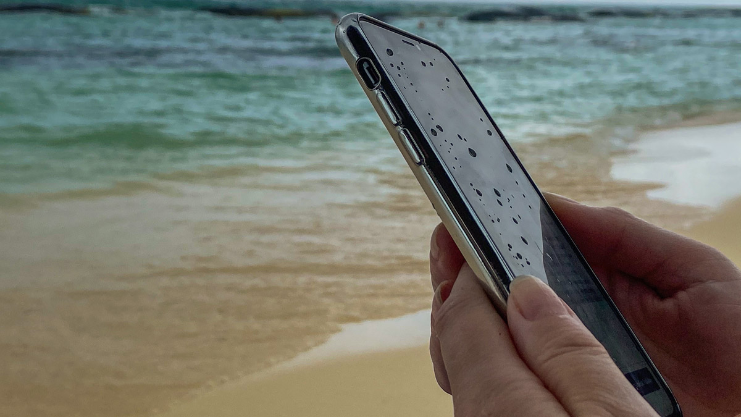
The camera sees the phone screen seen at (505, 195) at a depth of 24 centimeters.
